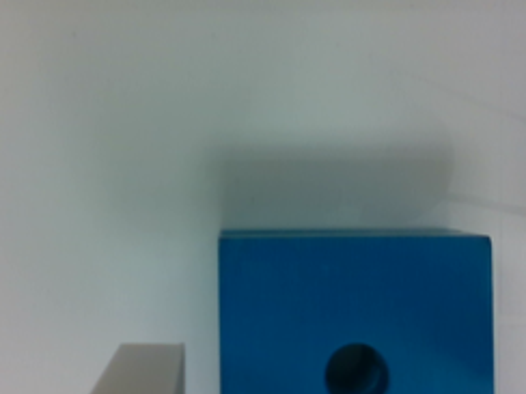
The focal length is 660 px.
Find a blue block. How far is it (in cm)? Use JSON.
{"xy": [358, 332], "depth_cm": 16.9}
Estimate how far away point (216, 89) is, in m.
0.20
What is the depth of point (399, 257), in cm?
16.8
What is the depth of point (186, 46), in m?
0.20
